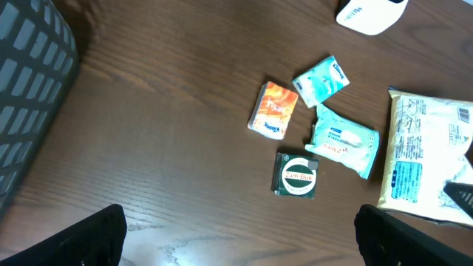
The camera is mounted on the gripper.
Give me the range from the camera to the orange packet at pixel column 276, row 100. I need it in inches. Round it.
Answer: approximately 14 inches
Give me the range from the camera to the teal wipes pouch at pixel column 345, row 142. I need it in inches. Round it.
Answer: approximately 15 inches
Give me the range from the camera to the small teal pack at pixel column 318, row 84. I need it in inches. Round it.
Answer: approximately 14 inches
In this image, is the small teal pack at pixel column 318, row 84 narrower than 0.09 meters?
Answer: yes
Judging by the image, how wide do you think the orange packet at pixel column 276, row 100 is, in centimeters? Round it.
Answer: approximately 5 centimeters
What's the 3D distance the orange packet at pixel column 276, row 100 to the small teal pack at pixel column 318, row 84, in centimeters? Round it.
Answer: approximately 7 centimeters
